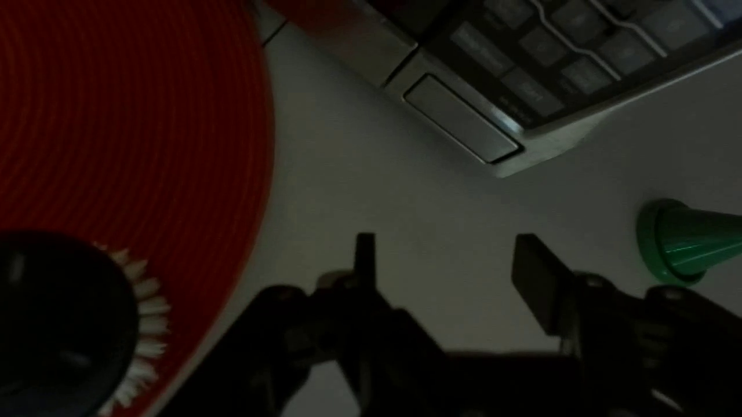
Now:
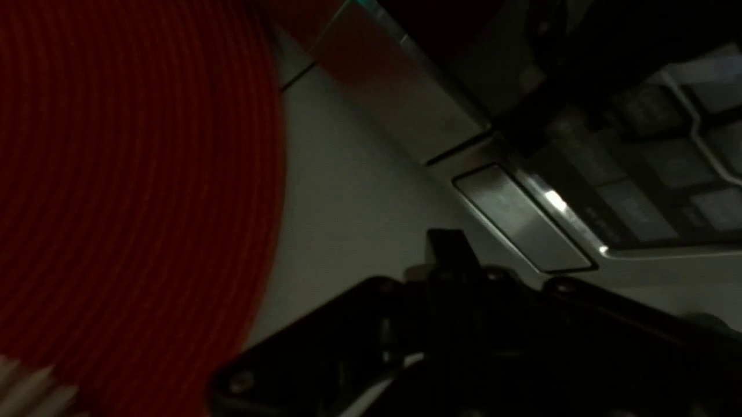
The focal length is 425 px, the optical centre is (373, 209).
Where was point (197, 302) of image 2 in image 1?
[220, 204]
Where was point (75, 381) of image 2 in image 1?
[145, 257]
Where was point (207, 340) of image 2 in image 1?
[230, 230]
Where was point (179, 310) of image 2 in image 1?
[208, 210]
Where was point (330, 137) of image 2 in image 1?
[307, 78]
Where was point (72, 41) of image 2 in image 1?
[103, 27]
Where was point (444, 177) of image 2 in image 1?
[397, 95]
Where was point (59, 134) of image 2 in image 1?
[106, 93]
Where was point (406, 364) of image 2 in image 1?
moved
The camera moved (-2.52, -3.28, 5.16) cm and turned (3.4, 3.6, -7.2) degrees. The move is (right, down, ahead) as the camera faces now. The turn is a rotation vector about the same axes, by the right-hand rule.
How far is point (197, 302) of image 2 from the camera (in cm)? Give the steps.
In image 1: (220, 204)
Lens distortion: small
Without the rotation = (220, 204) rotated by (-3.4, -3.6, 7.2) degrees = (190, 208)
Disparity in y = 208 − 302 = -94 px
Pixels from centre = 208 − 209 = -1 px
Depth = (focal length × move down − pixels from centre × move ahead) ÷ disparity = (425 × (-3.28) − (-1) × 5.16) ÷ (-94) = (-1394 − (-5.16)) ÷ (-94) = -1388.84 ÷ (-94) = 14.8 cm
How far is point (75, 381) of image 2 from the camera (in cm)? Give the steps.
In image 1: (145, 257)
Lens distortion: small
Without the rotation = (145, 257) rotated by (-3.4, -3.6, 7.2) degrees = (102, 253)
Disparity in y = 253 − 381 = -128 px
Pixels from centre = 253 − 209 = 44 px
Depth = (focal length × move down − pixels from centre × move ahead) ÷ disparity = (425 × (-3.28) − 44 × 5.16) ÷ (-128) = (-1394 − 227.04) ÷ (-128) = -1621.04 ÷ (-128) = 12.7 cm
